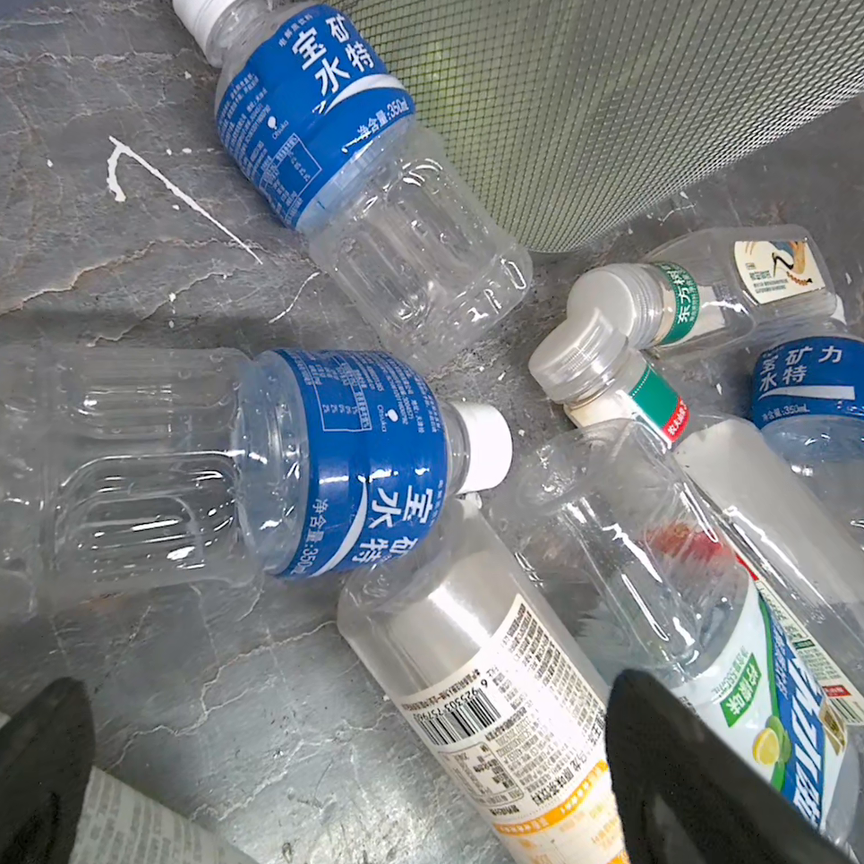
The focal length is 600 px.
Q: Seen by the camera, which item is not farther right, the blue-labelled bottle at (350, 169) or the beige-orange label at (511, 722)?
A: the blue-labelled bottle
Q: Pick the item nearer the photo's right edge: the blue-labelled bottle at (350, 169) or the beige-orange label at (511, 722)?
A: the beige-orange label
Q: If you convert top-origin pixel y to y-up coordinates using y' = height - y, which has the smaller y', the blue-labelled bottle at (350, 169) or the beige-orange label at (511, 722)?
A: the beige-orange label
